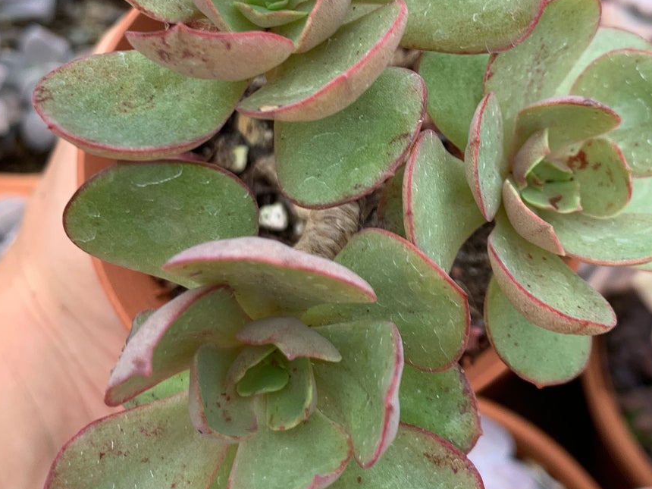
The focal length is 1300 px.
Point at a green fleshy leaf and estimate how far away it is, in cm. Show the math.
Pixel: (270, 275)
Edge pixels: (170, 261), (372, 293)
Size in pixels = sqrt((372 - 170)**2 + (293 - 261)**2) = 205 px
Real size ~ 3.4 cm
Depth = focal length * real size / size in pixels = 1300 * 3.4 / 205 = 21.6 cm
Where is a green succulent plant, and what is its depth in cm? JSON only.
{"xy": [372, 322], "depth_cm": 23.7}
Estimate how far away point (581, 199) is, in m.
0.275
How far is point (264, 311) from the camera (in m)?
0.241
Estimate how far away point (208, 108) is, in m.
0.254
